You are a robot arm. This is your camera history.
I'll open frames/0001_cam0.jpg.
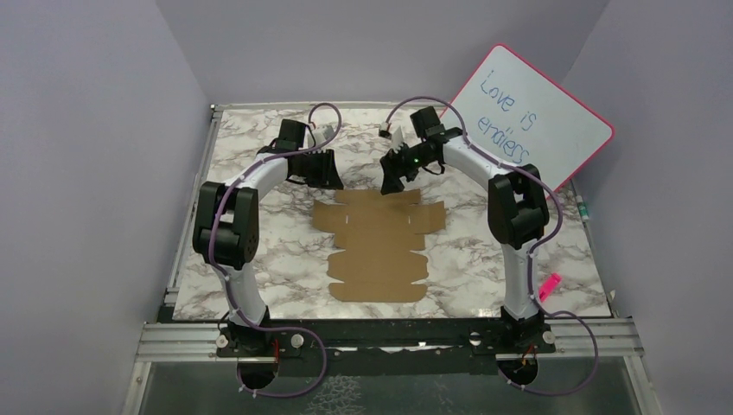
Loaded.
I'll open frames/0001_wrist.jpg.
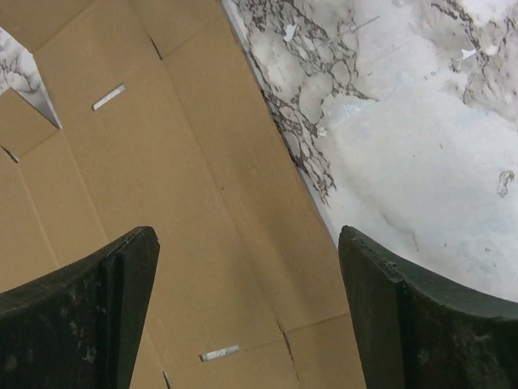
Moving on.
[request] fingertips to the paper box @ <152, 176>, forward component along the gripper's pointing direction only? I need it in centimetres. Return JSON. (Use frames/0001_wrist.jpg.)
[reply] {"result_cm": 7}
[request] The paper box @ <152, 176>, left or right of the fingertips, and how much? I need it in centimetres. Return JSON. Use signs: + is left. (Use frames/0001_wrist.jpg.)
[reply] {"left_cm": 6}
